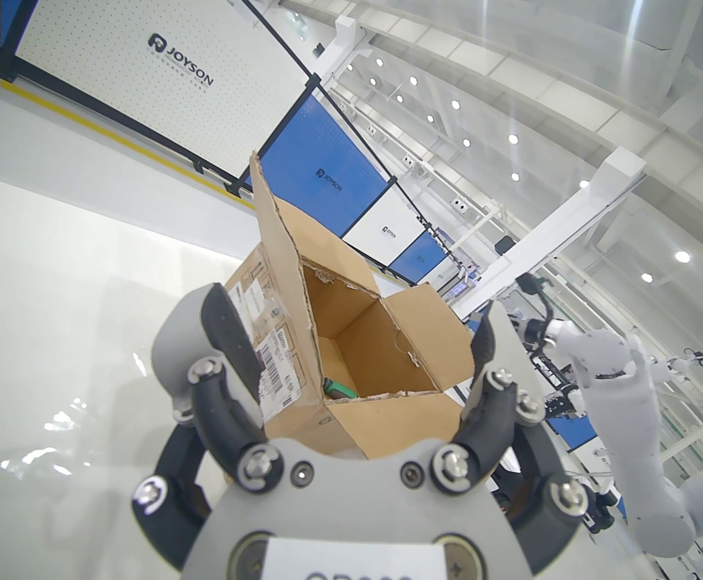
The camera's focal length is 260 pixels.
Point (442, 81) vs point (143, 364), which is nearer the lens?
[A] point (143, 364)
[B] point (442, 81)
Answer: A
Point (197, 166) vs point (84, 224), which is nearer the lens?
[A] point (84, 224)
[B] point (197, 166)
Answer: A
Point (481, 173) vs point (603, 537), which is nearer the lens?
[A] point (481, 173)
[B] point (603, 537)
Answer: B
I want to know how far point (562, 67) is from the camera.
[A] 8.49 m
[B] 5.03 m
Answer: B
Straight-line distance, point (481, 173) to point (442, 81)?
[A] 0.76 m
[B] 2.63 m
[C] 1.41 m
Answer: B
